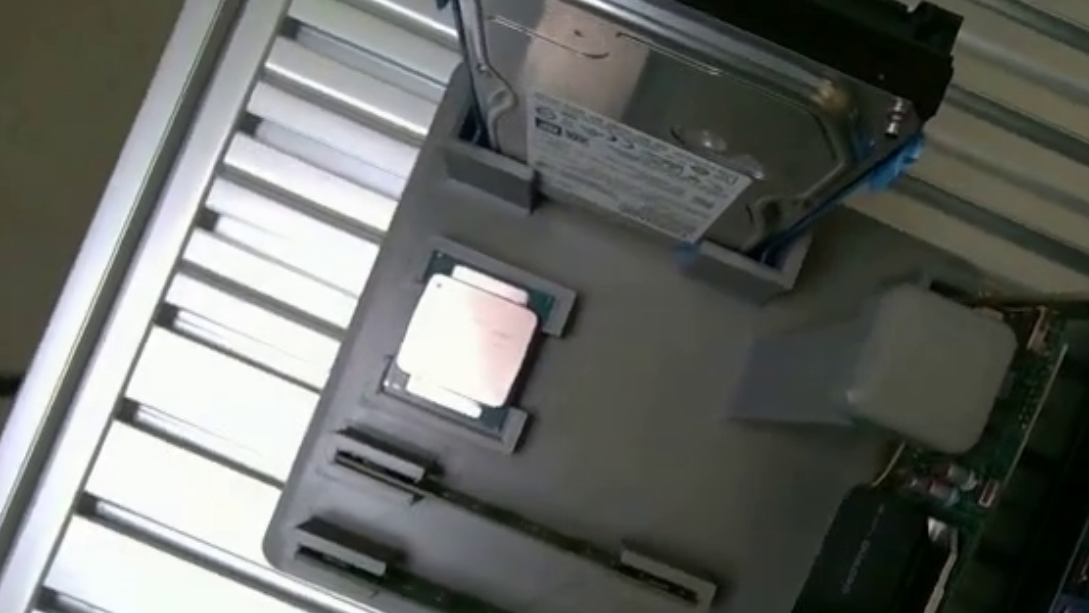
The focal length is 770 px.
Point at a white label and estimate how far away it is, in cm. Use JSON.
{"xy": [590, 159], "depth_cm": 22.7}
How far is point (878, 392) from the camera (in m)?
0.15
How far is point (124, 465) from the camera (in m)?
0.30
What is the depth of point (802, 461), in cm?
29.2
